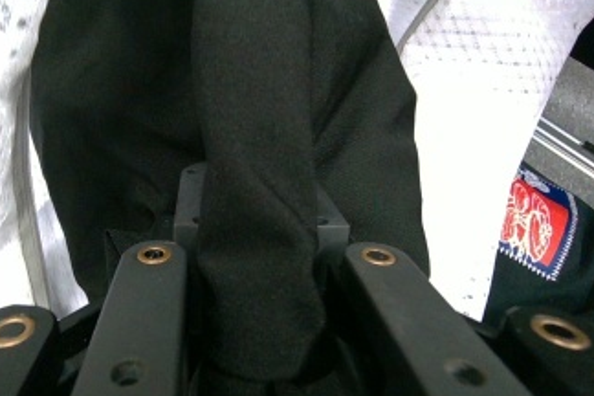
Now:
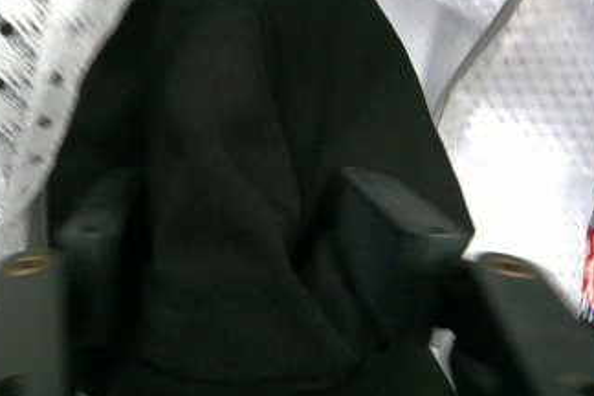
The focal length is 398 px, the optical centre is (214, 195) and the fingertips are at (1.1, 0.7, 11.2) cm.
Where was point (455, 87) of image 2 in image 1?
[408, 40]
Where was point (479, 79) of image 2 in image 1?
[429, 34]
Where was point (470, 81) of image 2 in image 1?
[421, 35]
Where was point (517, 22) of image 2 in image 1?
out of view
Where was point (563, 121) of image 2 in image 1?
[502, 75]
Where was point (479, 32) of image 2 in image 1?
out of view
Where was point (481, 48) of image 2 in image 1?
[432, 4]
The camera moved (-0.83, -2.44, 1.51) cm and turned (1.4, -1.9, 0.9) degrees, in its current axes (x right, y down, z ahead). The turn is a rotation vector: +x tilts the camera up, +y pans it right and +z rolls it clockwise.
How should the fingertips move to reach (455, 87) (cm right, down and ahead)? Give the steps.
In image 1: (408, 40)
Lens distortion: small
Without the rotation = (408, 40) rotated by (-1.4, 1.9, -0.9) degrees = (420, 45)
Disparity in y = 45 - 87 = -42 px
Pixels from centre = 45 - 195 = -150 px
Depth = (focal length · move down - pixels from centre · move ahead) / disparity = (398 · (-2.44) - (-150) · 1.51) / (-42) = (-971.12 - (-226.5)) / (-42) = -744.62 / (-42) = 17.7 cm
Right of the camera = (x - centre x) · depth / focal length = (455 - 214) · 17.7 / 398 = 10.7 cm
Down from the camera = (y - centre y) · depth / focal length = (87 - 195) · 17.7 / 398 = -4.8 cm
From the fingertips = (right, down, depth) - fingertips = (10.7, -4.8, 17.7) - (1.1, 0.7, 11.2) = (9.6, -5.5, 6.5) cm
Between the fingers? no
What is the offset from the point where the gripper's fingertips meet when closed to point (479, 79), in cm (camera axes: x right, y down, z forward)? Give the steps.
In image 1: (429, 34)
Lens distortion: small
Without the rotation = (429, 34) rotated by (-1.4, 1.9, -0.9) degrees = (442, 39)
Disparity in y = 39 - 79 = -40 px
Pixels from centre = 39 - 195 = -156 px
Depth = (focal length · move down - pixels from centre · move ahead) / disparity = (398 · (-2.44) - (-156) · 1.51) / (-40) = (-971.12 - (-235.56)) / (-40) = -735.56 / (-40) = 18.4 cm
Right of the camera ≈ 12.4 cm
Down from the camera ≈ -5.4 cm
From the fingertips = (right, down, depth) - fingertips = (12.4, -5.4, 18.4) - (1.1, 0.7, 11.2) = (11.3, -6.1, 7.2) cm
Between the fingers? no
